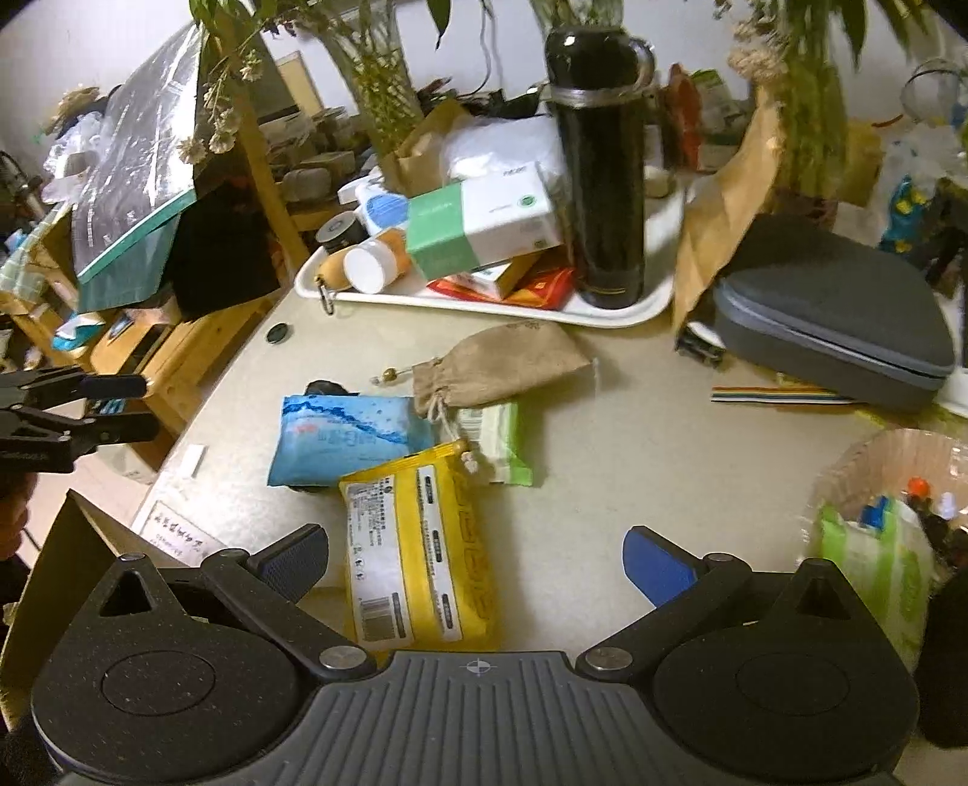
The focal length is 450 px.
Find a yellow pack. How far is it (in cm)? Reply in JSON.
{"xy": [421, 591], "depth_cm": 24.2}
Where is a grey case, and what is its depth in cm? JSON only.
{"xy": [818, 306], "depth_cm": 23.6}
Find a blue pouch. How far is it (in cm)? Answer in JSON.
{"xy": [331, 438], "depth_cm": 32.4}
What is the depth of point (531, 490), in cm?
31.1
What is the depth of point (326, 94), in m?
0.96
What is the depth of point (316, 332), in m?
0.47
